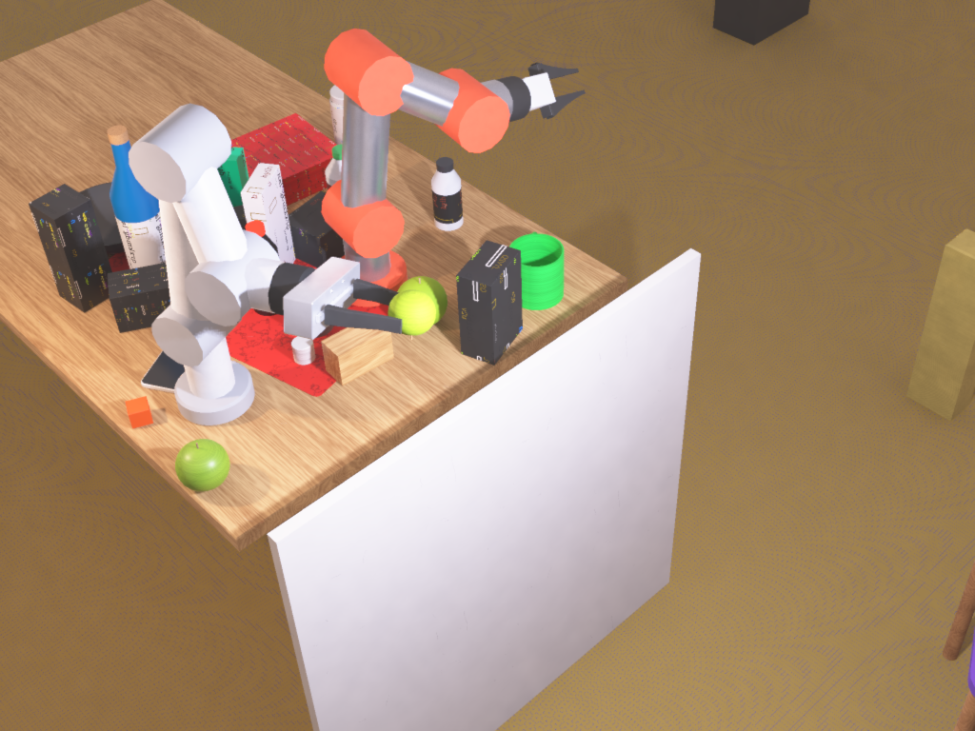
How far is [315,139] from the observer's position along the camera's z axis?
2423 mm

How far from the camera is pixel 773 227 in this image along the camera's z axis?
3440 millimetres

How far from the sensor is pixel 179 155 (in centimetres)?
161.8

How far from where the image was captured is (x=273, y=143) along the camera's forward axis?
2.419 meters

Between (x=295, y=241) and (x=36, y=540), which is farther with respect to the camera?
(x=36, y=540)

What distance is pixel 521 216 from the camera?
232.4 cm

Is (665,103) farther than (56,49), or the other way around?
(665,103)

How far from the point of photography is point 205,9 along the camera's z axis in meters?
4.445

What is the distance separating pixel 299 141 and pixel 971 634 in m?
1.583

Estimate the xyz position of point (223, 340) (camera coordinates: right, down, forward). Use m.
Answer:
(-0.389, -0.037, 1.914)

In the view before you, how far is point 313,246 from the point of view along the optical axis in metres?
2.201

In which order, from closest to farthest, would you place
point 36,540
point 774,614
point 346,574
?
point 346,574, point 774,614, point 36,540

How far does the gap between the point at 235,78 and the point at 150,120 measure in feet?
0.699

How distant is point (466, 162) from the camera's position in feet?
12.180

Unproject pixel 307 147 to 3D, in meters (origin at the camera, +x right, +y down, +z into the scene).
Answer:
(-0.334, -0.405, 2.406)

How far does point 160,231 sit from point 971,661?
56.29 inches

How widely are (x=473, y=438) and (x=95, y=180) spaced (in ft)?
3.452

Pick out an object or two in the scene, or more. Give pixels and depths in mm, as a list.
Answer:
- mug [544, 279]: 2091 mm
- bottle [447, 196]: 2250 mm
